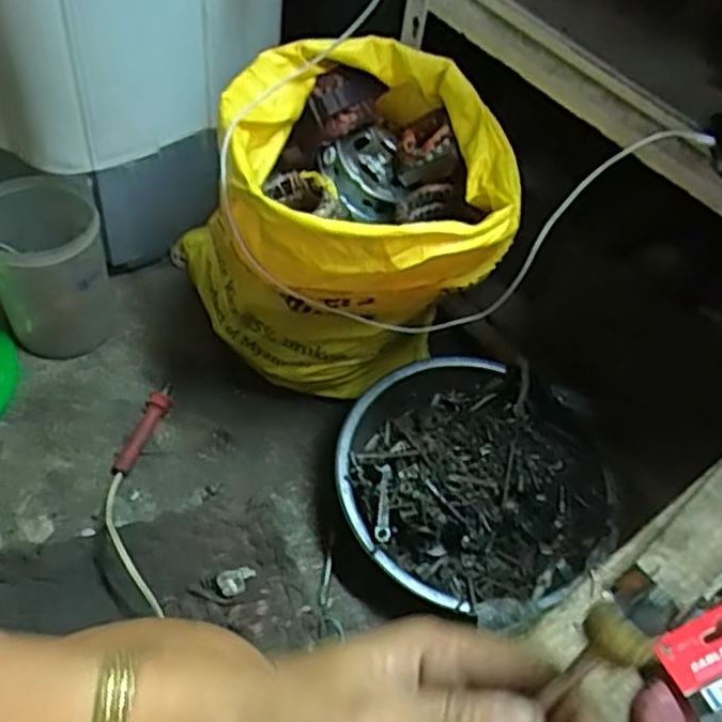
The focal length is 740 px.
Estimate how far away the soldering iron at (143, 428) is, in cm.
88.4
